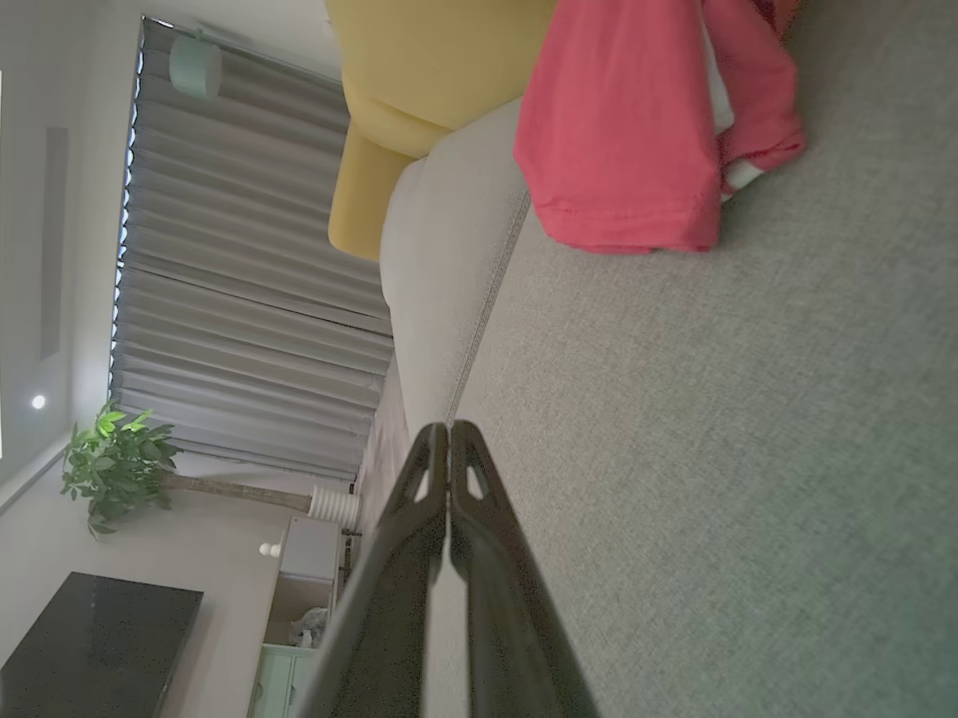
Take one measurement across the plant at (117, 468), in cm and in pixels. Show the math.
Physical size ≈ 74.9 cm
Endpoints: (75, 500), (171, 430)
Size in pixels = √((171 - 75)² + (500 - 430)²) = 119 px
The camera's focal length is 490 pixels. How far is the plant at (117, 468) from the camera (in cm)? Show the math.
Depth = focal length × physical size / size in pixels = 490 × 74.9 / 119 = 308.4 cm
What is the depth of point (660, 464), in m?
0.175
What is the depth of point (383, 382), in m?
3.983
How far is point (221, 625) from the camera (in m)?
2.707
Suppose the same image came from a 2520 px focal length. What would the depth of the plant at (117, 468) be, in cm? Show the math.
Depth = focal length × physical size / size in pixels = 2520 × 74.9 / 119 = 1586.1 cm
